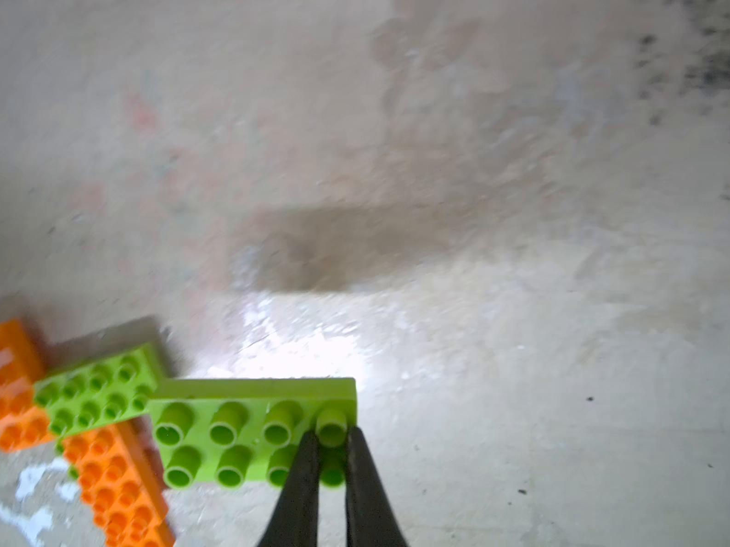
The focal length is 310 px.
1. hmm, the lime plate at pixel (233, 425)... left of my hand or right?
left
